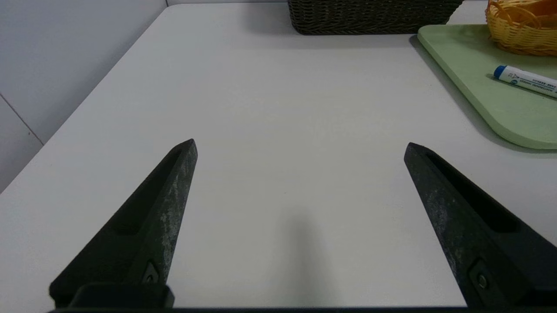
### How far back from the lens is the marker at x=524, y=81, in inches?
About 12.1 in.

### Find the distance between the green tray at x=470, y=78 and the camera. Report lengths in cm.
That's 32.9 cm.

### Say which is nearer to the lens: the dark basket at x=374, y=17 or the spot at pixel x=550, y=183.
It looks like the spot at pixel x=550, y=183 is nearer.

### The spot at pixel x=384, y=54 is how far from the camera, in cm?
Maybe 38.2 cm.

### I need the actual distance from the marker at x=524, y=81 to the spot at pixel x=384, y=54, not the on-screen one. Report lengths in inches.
6.2 in or so.

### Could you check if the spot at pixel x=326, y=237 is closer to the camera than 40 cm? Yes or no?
yes

